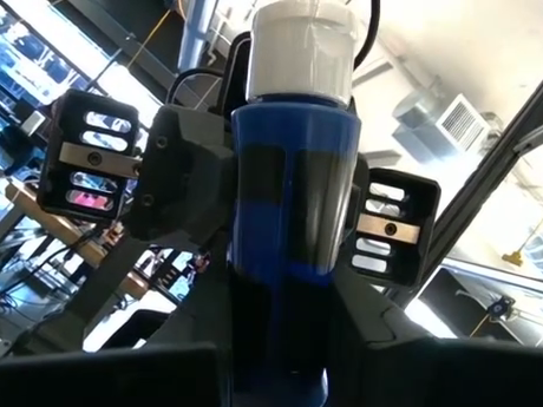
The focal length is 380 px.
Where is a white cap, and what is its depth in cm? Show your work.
Position in the image: (302, 28)
Endpoints: (251, 47), (354, 53)
Span in the image = sqrt((354 - 251)^2 + (53 - 47)^2) = 103 px
Physical span ≈ 2.4 cm
Distance = focal length * physical span / span in the image = 380 * 2.4 / 103 = 8.9 cm
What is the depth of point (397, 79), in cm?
302.1
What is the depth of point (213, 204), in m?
0.105
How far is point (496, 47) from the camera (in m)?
2.256
